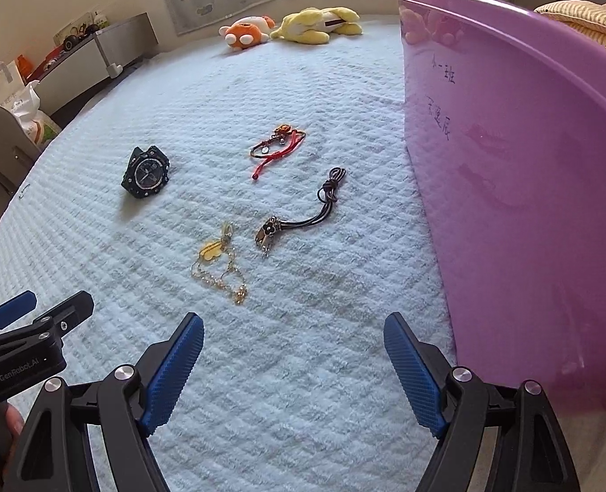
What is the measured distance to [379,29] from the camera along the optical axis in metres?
0.680

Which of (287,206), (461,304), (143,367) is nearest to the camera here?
(143,367)

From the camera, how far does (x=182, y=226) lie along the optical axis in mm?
257

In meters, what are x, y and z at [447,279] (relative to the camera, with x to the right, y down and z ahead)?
(0.103, 0.024, 0.175)

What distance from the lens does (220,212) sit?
26.0cm

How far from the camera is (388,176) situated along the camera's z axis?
0.262 m

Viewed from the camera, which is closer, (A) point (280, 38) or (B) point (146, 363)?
(B) point (146, 363)

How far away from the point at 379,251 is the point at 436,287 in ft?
0.179

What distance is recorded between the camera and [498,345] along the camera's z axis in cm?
9.7

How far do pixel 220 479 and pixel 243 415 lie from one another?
0.173 feet

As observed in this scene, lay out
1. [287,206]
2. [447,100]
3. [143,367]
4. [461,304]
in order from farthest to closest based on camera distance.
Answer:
1. [287,206]
2. [461,304]
3. [447,100]
4. [143,367]

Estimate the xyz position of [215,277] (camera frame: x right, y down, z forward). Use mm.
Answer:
(-73, 26, 218)

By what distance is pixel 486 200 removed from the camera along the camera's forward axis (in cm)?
10.4

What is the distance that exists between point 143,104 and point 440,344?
729 millimetres

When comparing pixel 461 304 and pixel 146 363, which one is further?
pixel 461 304

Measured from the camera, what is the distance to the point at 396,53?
509mm

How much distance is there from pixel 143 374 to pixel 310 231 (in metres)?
0.179

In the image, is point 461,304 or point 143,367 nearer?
point 143,367

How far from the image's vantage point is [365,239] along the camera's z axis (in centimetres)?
21.9

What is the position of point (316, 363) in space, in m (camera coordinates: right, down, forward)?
(0.010, 0.078, 0.171)

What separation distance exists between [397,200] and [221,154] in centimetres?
21.5

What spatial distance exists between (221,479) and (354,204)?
246mm

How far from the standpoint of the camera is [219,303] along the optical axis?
0.670 feet
